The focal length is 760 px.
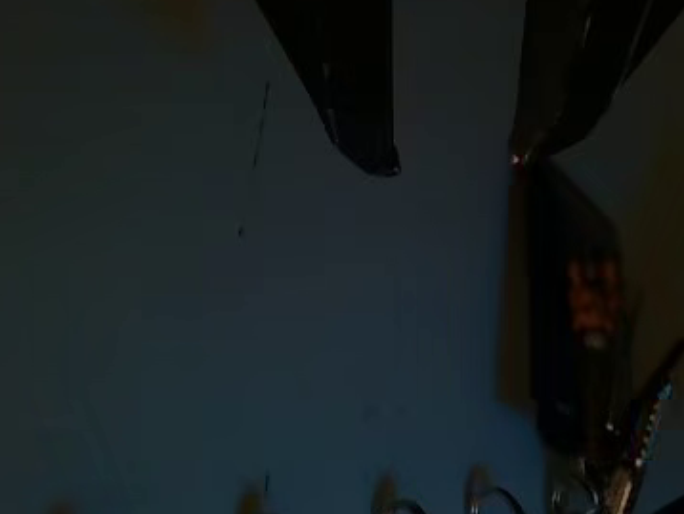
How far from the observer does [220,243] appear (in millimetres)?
137

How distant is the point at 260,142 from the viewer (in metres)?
0.142

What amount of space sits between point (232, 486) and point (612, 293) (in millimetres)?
116

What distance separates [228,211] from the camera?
0.452 feet

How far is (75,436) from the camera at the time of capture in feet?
0.384

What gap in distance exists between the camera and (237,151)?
0.139 m

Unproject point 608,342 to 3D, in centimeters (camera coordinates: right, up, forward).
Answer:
(7.0, -2.3, 19.6)

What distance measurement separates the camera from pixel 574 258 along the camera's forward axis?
19.7cm

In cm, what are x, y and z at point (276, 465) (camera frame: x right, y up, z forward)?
(-1.2, -3.9, 14.1)

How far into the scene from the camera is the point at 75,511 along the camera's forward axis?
0.116 metres

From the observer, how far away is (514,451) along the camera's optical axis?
20.2cm

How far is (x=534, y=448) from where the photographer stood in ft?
0.682

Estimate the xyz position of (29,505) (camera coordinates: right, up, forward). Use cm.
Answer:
(-4.5, -3.6, 11.2)
